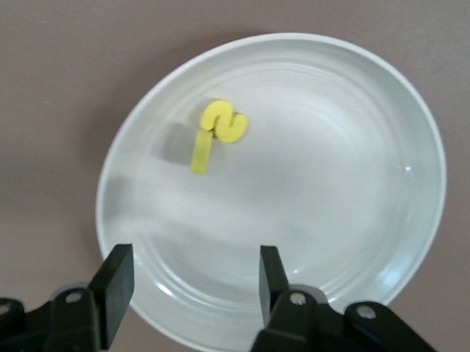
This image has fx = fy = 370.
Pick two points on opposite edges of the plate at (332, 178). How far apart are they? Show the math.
True size: about 19.5 cm
Opposite edges: (101, 250), (435, 125)
Size in pixels = sqrt((435 - 101)^2 + (250 - 125)^2) = 357 px
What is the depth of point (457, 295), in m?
0.277
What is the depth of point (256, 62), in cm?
19.9
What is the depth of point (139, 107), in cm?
18.0
